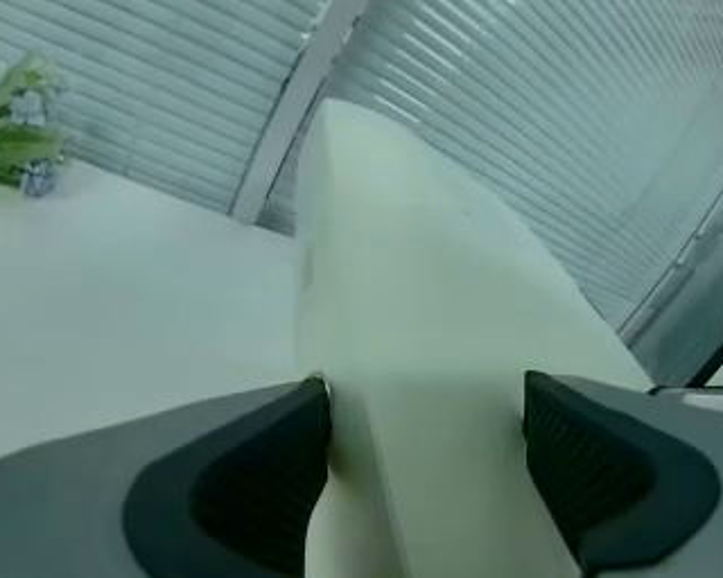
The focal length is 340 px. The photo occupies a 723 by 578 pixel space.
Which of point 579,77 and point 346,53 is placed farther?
point 579,77

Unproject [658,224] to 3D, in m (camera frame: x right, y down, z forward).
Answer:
(0.746, -0.129, 0.661)

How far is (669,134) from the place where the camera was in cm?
49.7

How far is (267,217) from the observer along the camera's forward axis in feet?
1.53

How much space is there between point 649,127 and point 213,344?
2.621ft

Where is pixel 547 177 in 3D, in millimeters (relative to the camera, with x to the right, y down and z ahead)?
(326, -187, 517)

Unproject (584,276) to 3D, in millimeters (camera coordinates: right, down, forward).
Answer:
(518, -10, 705)

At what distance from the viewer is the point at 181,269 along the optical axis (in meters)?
0.32

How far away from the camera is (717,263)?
90.3cm

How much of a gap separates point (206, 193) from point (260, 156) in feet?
0.33

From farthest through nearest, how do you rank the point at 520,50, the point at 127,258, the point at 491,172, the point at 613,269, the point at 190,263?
the point at 613,269 > the point at 491,172 > the point at 520,50 > the point at 190,263 > the point at 127,258

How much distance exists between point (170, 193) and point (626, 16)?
29.75 inches

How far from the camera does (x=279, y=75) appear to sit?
347 mm

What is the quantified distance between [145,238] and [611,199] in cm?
78.9

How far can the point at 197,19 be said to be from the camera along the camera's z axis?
290mm

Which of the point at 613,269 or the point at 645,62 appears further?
the point at 613,269

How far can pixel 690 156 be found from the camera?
54.4cm

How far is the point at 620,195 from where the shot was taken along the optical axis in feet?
1.89

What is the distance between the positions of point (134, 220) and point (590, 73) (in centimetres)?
67.2

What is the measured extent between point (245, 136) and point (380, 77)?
0.615 ft

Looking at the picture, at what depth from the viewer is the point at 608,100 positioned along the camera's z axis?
434 millimetres

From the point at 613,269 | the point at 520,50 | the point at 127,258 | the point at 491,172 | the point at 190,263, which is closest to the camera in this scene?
the point at 127,258

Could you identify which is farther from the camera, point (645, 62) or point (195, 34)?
point (645, 62)
